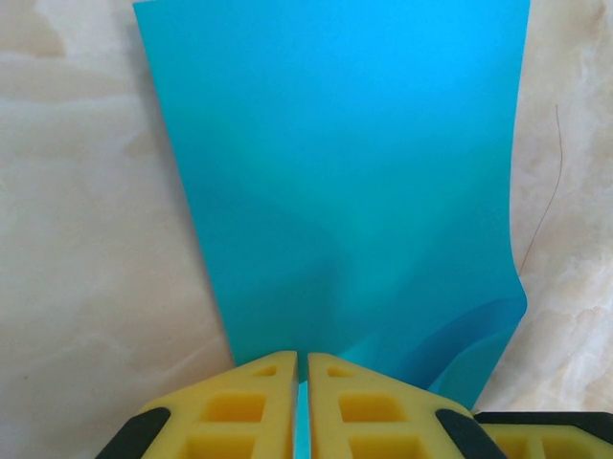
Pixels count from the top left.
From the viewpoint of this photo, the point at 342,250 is 3.7 inches away.
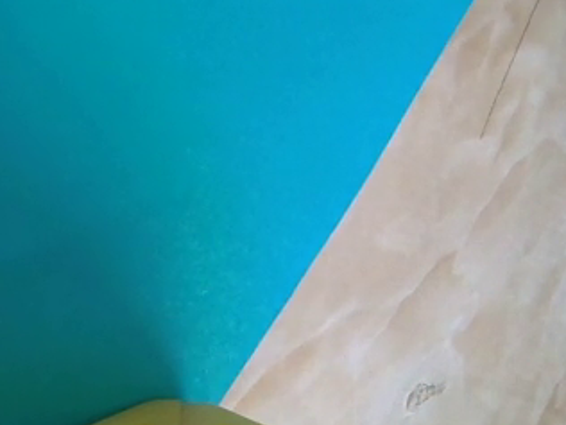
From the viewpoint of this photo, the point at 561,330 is 7.5 inches away.
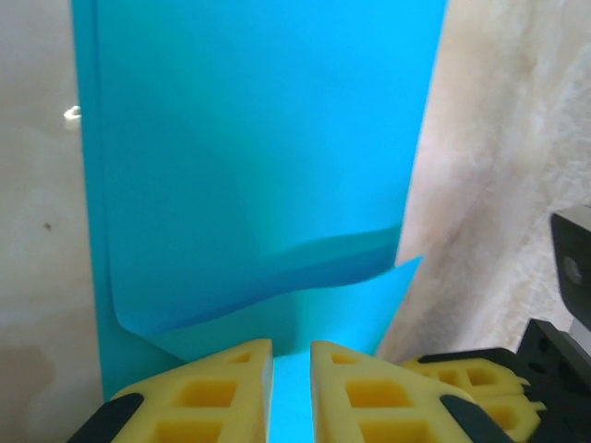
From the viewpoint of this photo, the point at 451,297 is 7.0 inches away.
